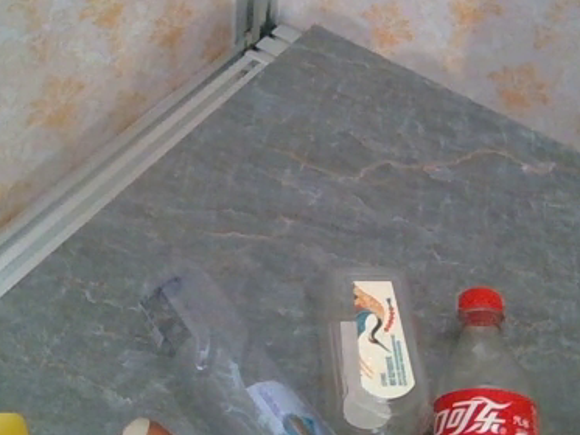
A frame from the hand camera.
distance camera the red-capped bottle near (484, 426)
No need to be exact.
Approximately 0.34 m.
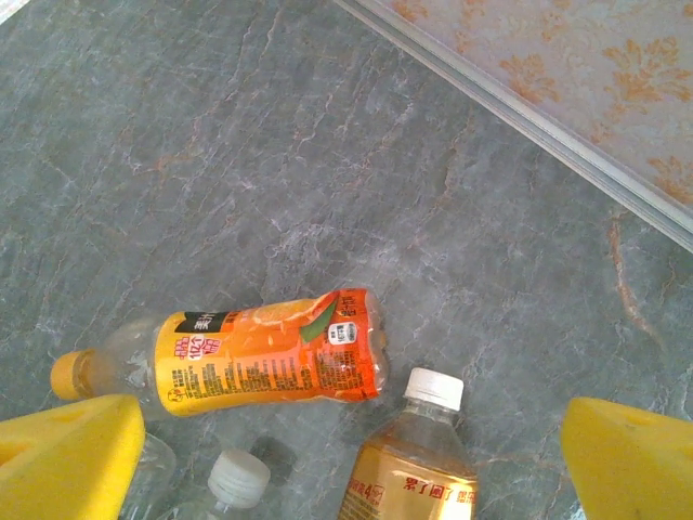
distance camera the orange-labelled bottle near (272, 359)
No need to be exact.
Approximately 0.23 m.
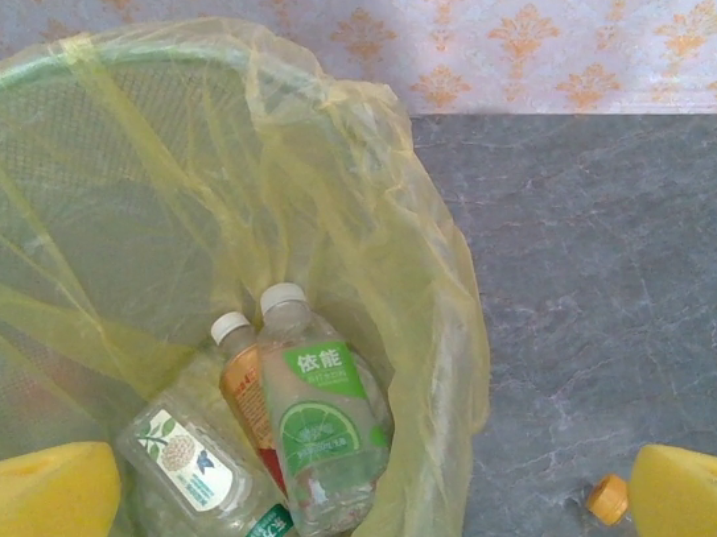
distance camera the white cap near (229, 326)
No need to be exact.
Approximately 0.41 m.
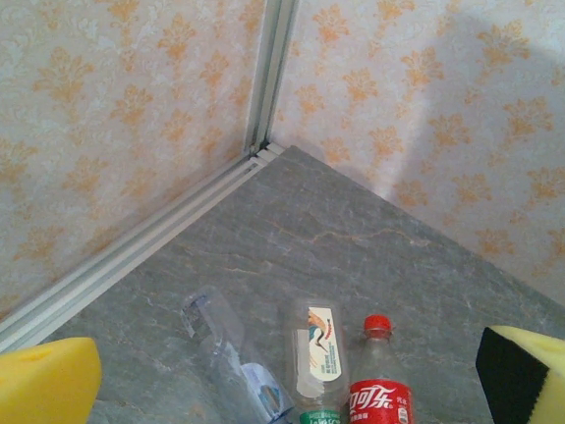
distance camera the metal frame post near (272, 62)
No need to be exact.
Approximately 0.60 m.
